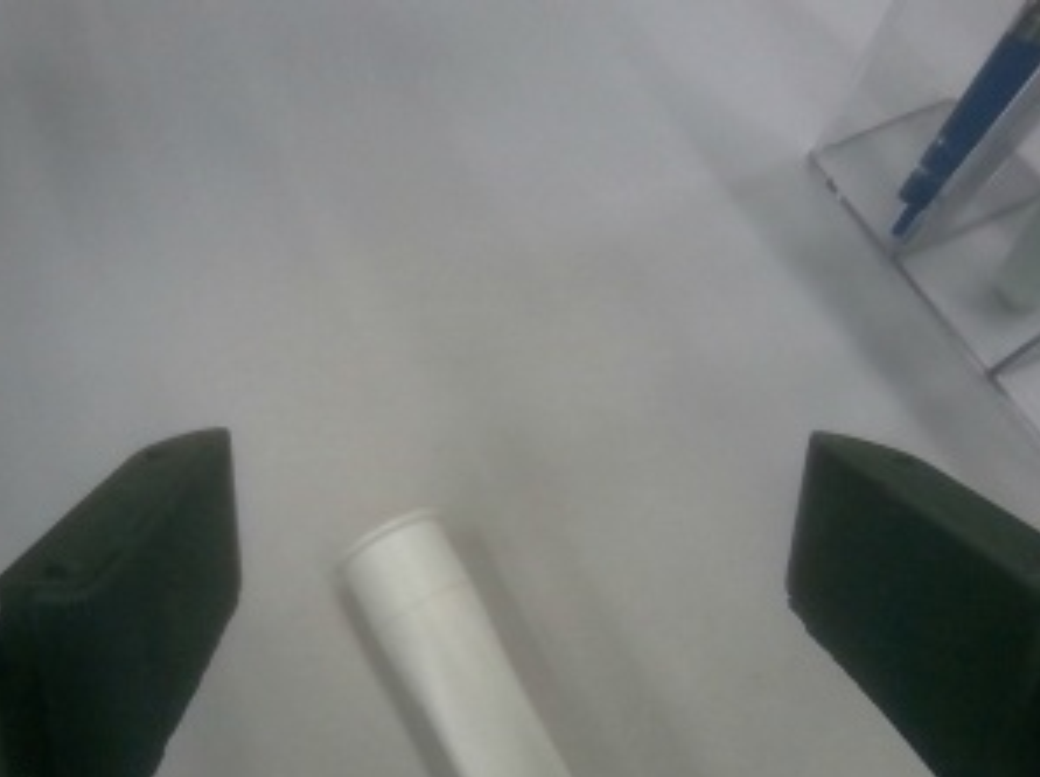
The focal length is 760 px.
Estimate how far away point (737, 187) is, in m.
0.23
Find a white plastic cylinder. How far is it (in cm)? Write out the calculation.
Pixel: (467, 673)
Edges: (428, 715), (509, 673)
Size in pixels = √((509 − 428)² + (715 − 673)²) = 91 px
Physical size ≈ 1.8 cm
Distance from the camera = focal length × physical size / size in pixels = 760 × 1.8 / 91 = 15.0 cm
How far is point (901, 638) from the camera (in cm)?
7.7
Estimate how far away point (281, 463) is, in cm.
19.5
